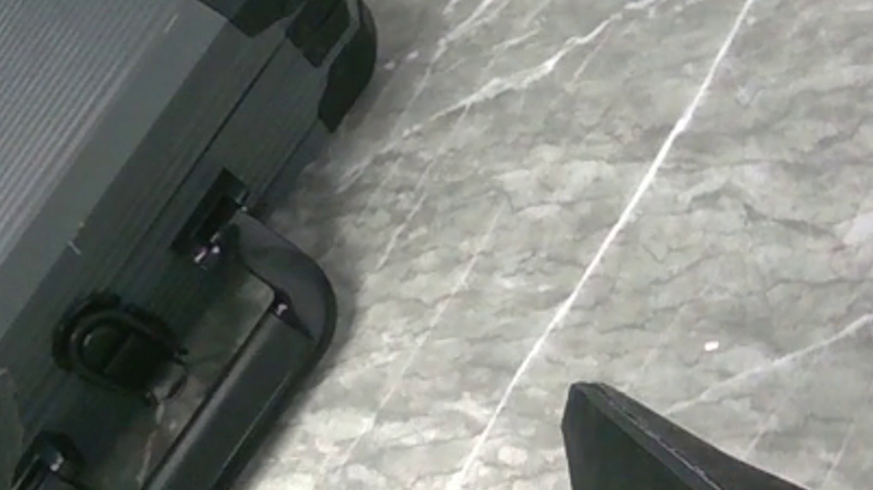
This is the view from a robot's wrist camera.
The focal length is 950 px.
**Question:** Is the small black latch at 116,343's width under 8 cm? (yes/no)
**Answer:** yes

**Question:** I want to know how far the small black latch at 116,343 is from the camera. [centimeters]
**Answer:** around 35.2 cm

